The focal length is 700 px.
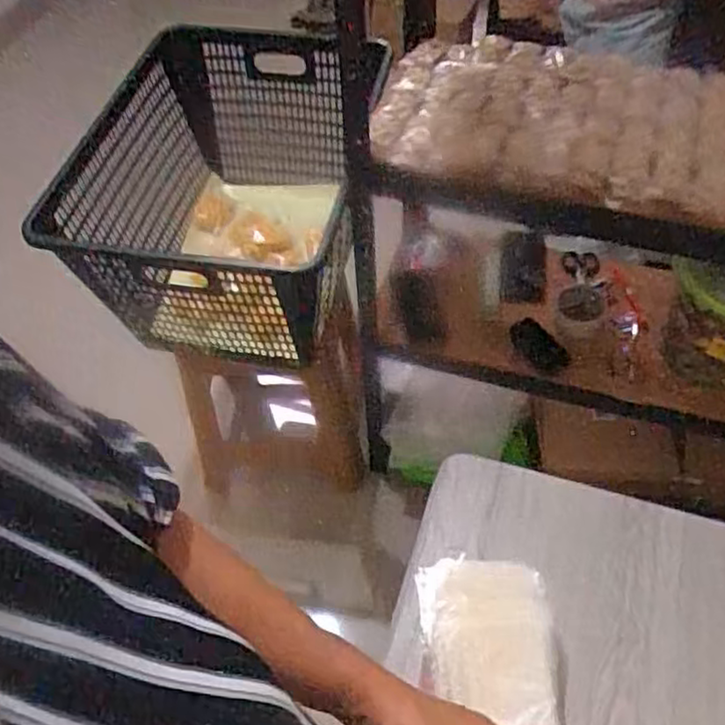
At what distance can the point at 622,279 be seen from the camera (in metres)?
1.197

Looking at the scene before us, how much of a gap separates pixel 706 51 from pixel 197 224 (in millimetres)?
1142

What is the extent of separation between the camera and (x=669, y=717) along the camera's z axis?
1.950 ft

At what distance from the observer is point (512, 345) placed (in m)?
1.245

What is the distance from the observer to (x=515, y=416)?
4.418 feet

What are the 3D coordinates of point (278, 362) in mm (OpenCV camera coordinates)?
(-140, 0, 1159)

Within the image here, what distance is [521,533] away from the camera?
69.6cm

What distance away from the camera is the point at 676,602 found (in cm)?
65.4

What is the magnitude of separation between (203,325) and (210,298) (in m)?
0.094

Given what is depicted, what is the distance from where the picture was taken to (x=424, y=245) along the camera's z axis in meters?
1.265

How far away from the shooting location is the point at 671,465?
122.6 cm

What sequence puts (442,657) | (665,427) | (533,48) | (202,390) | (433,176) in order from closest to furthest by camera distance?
(442,657) → (433,176) → (533,48) → (665,427) → (202,390)

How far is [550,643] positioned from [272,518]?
1.123 metres

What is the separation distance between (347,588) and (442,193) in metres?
1.104

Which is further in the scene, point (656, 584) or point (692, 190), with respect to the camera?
point (692, 190)

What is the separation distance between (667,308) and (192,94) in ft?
3.134

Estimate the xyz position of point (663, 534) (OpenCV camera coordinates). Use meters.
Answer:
(0.298, 0.170, 0.687)

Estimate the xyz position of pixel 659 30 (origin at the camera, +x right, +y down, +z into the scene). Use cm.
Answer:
(62.7, -70.2, 145.1)

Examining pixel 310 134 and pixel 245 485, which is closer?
pixel 310 134

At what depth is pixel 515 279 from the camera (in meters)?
1.208

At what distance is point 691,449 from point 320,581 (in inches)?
36.60

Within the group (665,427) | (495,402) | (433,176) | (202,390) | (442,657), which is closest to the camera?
(442,657)
